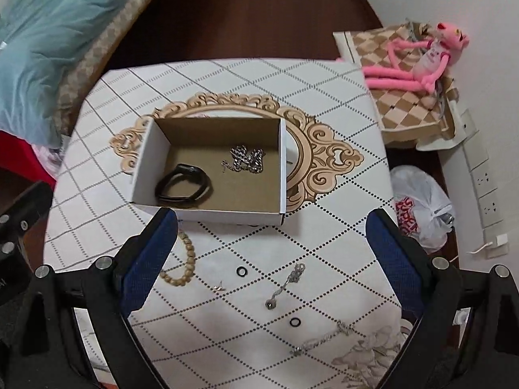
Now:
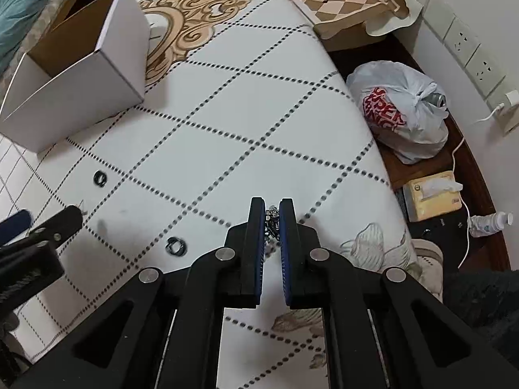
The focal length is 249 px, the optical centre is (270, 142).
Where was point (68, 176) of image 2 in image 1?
[205, 257]
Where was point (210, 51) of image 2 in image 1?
[332, 200]
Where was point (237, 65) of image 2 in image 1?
[348, 222]
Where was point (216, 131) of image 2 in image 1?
[330, 265]
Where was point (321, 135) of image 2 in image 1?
[381, 279]
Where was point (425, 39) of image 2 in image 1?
[457, 161]
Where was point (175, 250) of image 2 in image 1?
[294, 323]
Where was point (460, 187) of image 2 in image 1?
hidden
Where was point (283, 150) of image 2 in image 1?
[362, 284]
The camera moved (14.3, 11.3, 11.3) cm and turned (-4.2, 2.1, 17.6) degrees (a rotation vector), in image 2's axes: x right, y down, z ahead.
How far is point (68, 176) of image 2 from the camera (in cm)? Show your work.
Same point in image 1: (205, 257)
Lens distortion: too large to triangulate
Depth by eye ≈ 17.6 cm
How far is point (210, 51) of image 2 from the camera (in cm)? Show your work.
Same point in image 1: (332, 200)
Lens distortion: too large to triangulate
Depth by eye ≈ 21.2 cm
